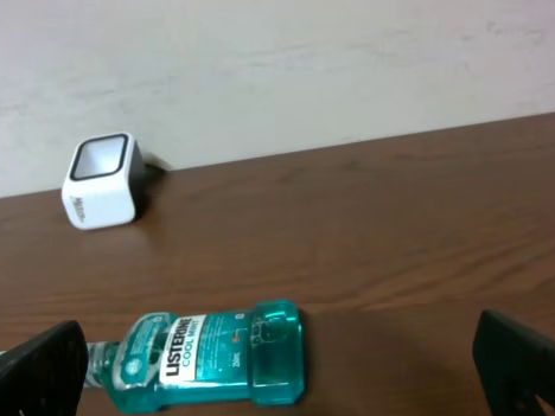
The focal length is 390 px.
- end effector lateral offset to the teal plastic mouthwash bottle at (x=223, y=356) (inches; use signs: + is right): -1.3
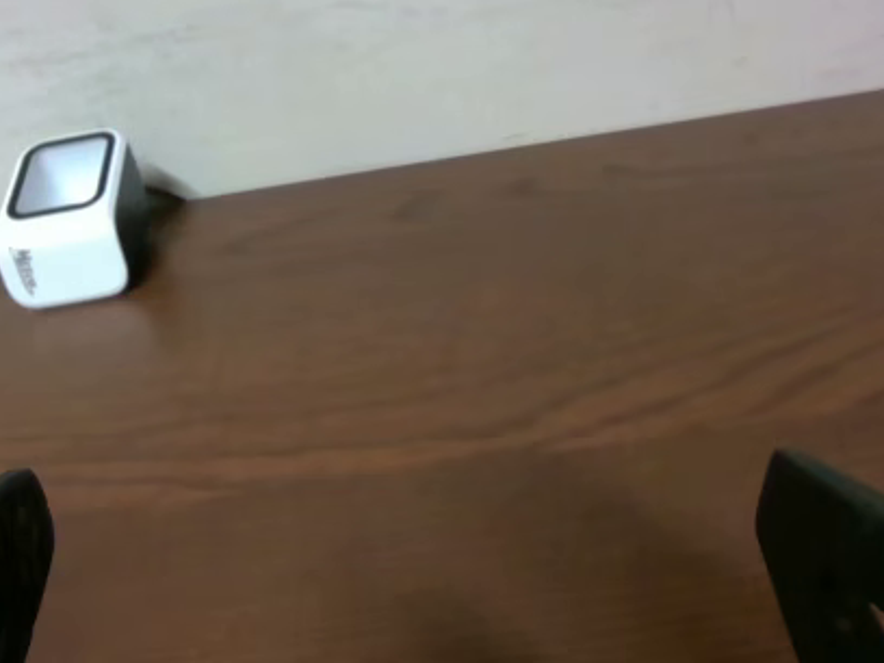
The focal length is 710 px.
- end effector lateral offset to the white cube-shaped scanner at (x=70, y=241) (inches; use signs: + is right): -8.4
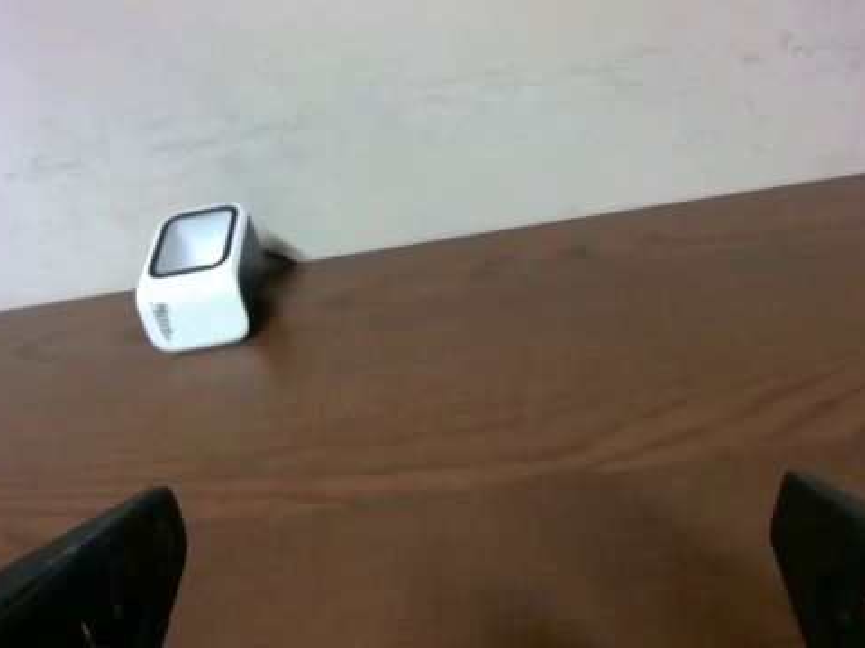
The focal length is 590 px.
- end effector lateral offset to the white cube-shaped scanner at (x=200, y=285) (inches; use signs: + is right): -8.4
